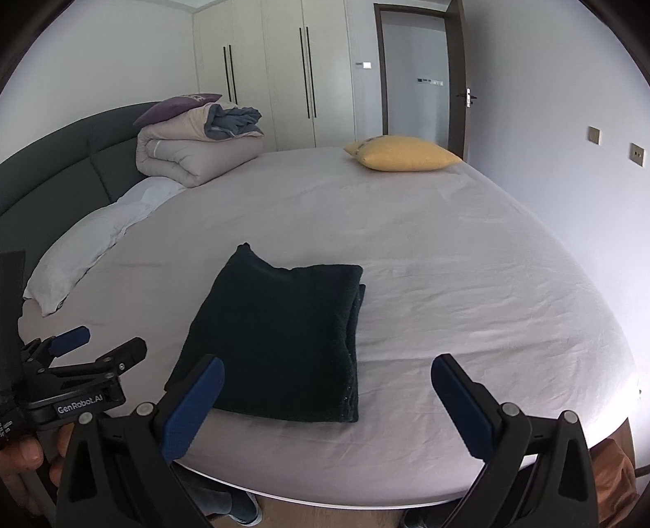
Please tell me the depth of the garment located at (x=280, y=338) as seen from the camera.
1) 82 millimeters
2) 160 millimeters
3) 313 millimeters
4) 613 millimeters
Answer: 3
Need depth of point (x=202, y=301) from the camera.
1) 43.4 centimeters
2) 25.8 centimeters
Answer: 1
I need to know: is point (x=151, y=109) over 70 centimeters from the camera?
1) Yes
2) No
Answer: 1
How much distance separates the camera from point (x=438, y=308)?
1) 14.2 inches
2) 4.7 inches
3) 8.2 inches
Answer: 1
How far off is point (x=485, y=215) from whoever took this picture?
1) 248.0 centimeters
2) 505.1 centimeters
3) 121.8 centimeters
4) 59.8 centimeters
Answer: 4
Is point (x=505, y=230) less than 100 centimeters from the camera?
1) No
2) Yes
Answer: 2
